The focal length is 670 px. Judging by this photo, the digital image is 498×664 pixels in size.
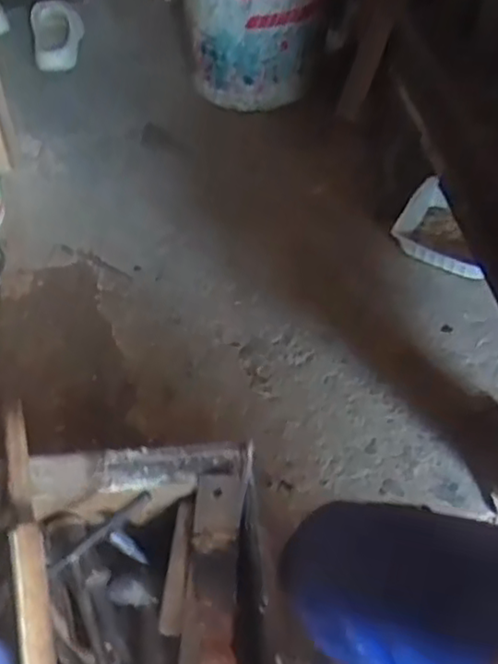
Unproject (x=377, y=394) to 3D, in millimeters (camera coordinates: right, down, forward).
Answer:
(170, 85, 897)

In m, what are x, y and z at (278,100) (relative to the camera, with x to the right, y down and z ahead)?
(0.054, -0.446, 1.360)

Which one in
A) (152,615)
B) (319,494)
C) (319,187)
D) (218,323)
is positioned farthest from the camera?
(319,187)

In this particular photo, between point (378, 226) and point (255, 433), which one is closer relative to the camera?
point (255, 433)

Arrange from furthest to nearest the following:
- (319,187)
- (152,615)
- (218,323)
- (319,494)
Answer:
(319,187), (218,323), (319,494), (152,615)

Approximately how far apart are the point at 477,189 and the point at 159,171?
0.597m

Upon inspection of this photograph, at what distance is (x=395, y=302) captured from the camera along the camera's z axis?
1028 millimetres

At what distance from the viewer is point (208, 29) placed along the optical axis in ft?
4.148

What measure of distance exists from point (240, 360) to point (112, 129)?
0.563 m

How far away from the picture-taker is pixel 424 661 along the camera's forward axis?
463 mm

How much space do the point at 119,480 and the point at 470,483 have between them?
46.8cm

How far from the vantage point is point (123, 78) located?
55.41 inches

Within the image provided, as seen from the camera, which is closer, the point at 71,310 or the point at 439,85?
the point at 439,85

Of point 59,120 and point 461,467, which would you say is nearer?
point 461,467

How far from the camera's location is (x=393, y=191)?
3.803ft

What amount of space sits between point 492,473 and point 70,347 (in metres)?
0.596

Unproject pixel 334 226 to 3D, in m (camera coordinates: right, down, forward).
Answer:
(0.150, -0.184, 1.226)

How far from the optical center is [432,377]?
0.929 meters

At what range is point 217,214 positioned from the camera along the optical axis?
1.262 m

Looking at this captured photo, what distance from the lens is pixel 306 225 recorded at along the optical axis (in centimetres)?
123.3

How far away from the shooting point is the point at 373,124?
1.190 m

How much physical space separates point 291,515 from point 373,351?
0.302 meters

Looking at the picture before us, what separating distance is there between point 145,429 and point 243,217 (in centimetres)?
53.7
